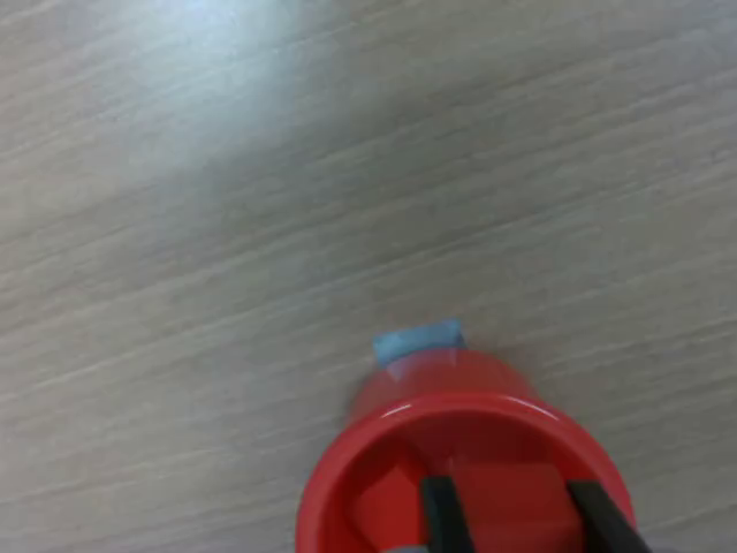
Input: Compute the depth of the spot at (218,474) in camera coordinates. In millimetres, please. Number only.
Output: 276
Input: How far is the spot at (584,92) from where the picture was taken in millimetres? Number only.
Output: 247
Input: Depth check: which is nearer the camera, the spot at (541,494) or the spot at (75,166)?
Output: spot at (541,494)
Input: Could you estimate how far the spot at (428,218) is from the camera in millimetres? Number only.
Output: 257
